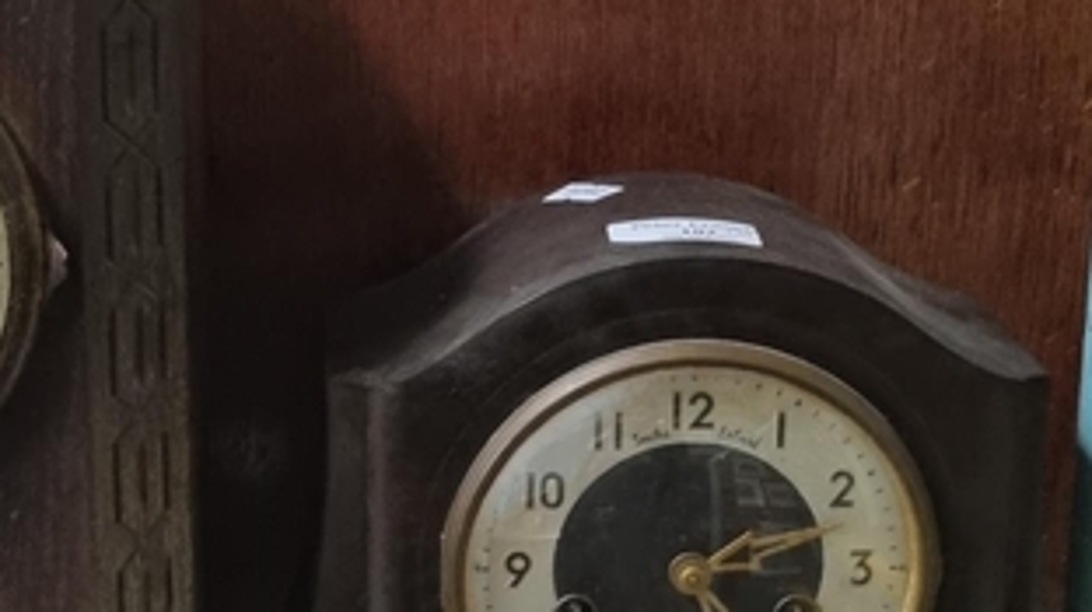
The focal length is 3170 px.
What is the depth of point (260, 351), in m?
1.043
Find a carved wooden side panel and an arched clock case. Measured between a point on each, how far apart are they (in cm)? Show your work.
Carved wooden side panel: at (141, 379), depth ≈ 88.0 cm
Arched clock case: at (677, 575), depth ≈ 88.7 cm
Difference in the image plane ≈ 16.0 cm
Depth difference = 88.7 - 88.0 = 0.7 cm
Total distance = √(difference in the image plane² + depth difference²) = √(16.0² + 0.7²) = 16.0 cm
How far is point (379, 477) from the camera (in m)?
0.897
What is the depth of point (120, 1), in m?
0.851
